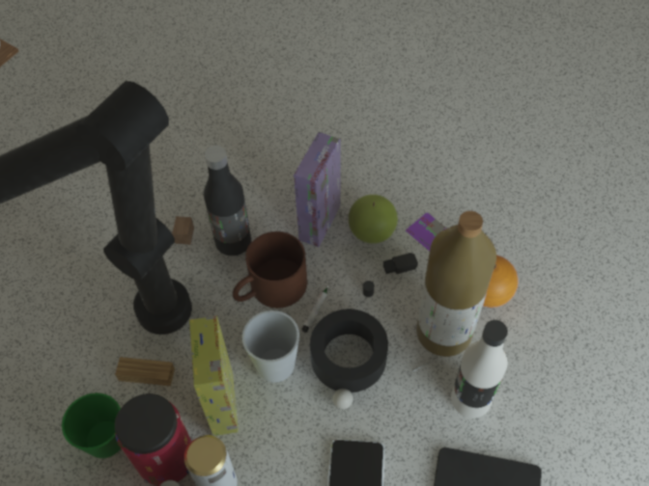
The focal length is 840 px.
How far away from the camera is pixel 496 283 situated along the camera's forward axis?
125.2 cm

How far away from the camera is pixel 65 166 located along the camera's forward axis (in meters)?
0.911

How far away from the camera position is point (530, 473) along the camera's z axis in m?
1.163

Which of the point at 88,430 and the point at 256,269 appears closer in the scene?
the point at 88,430

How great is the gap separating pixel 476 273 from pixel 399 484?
0.329m

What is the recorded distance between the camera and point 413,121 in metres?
1.512

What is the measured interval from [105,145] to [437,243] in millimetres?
442

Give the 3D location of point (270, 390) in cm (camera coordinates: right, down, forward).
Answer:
(-7.9, 21.8, 124.5)

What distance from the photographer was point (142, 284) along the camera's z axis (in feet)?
3.927

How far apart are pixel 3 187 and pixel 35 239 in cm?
46.2

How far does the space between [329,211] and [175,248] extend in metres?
0.259

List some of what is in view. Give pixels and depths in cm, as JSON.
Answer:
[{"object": "box", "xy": [213, 375], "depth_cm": 105.5}, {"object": "bottle", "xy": [481, 371], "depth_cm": 108.9}]

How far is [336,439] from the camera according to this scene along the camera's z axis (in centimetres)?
119.6

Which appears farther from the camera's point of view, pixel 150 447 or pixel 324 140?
pixel 324 140

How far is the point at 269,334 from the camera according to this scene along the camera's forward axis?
4.078ft

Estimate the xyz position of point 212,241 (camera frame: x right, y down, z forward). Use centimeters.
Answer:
(-18.3, -0.2, 138.4)

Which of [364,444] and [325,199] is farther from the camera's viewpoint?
[325,199]

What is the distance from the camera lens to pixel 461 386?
115.4 centimetres
